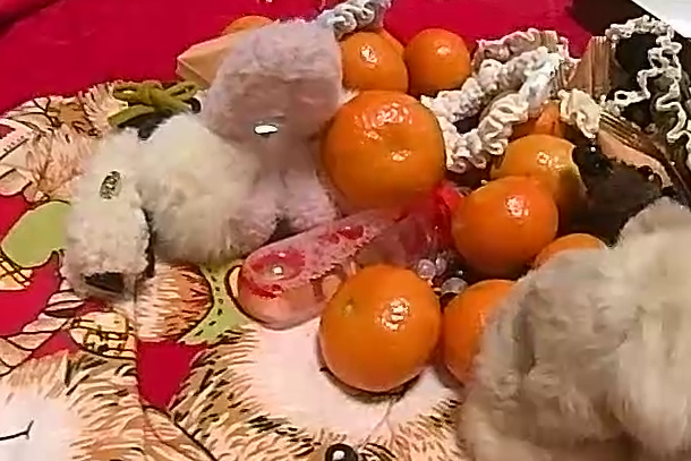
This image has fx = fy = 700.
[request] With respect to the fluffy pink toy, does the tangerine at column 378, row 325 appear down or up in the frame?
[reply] Down
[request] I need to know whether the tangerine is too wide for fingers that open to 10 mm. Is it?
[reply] Yes
